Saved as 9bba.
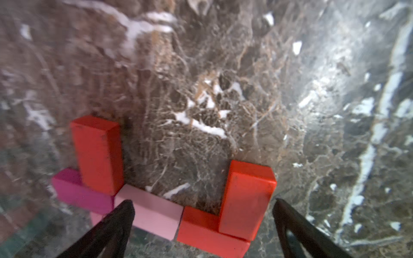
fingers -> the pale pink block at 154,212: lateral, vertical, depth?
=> left 4.2 centimeters, then down 3.1 centimeters, then forward 1.7 centimeters
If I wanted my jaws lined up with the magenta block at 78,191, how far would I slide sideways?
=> left 11.6 centimeters
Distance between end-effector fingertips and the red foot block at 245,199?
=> 3.1 centimeters
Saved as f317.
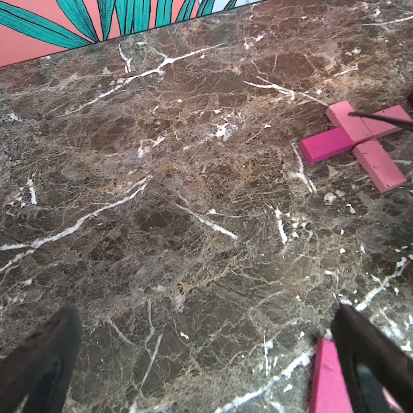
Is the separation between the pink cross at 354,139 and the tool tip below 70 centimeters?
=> yep
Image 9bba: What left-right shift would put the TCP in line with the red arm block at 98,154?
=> left 8.0 centimeters
